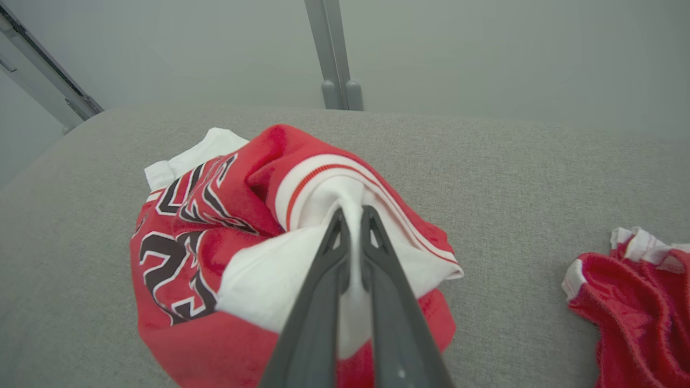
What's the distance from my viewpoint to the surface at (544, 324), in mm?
185 mm

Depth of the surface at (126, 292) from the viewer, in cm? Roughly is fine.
25 cm

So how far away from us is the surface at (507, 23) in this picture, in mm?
490 mm

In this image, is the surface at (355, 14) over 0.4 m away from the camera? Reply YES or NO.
YES

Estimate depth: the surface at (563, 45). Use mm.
492 mm

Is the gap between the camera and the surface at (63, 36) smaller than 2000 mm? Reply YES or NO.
YES

